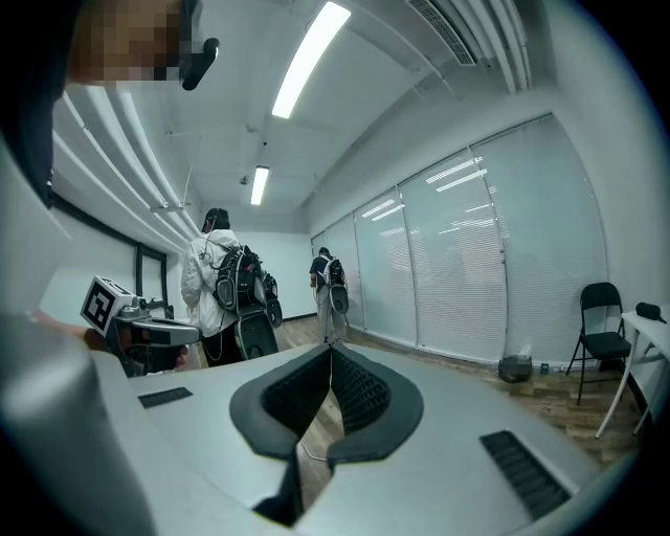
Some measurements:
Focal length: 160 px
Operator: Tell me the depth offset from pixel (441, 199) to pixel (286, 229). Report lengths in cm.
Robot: Roughly 291 centimetres.
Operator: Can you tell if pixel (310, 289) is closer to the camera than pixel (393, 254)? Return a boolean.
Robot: false
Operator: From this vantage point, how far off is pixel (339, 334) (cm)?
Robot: I'd estimate 249 centimetres.
